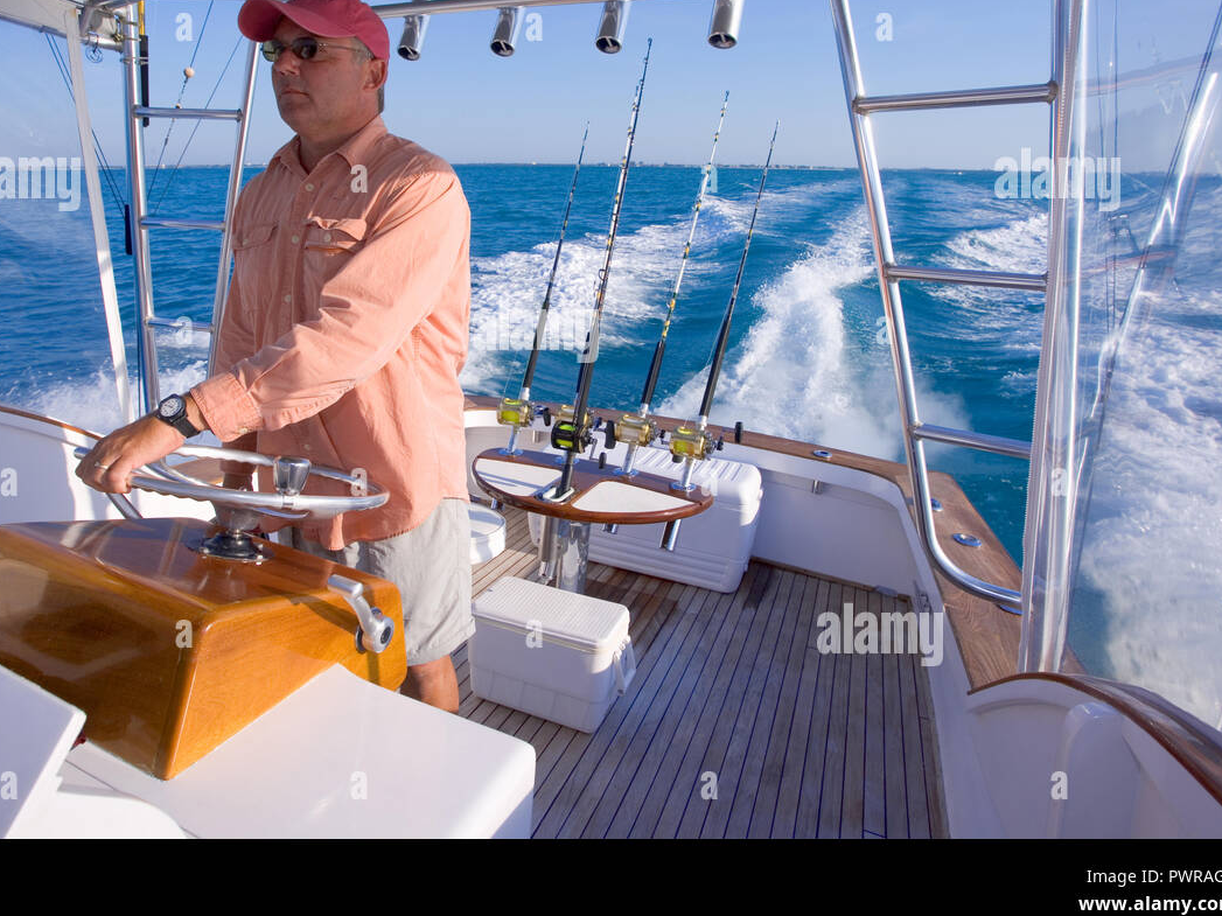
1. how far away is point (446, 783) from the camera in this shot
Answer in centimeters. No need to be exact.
113 cm
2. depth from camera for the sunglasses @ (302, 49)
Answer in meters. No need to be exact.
1.61 m
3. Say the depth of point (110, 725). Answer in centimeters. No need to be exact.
115 cm
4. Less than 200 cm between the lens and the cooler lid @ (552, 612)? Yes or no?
no
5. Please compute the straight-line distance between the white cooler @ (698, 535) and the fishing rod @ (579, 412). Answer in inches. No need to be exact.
42 in
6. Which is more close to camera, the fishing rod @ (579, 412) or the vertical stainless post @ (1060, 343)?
the vertical stainless post
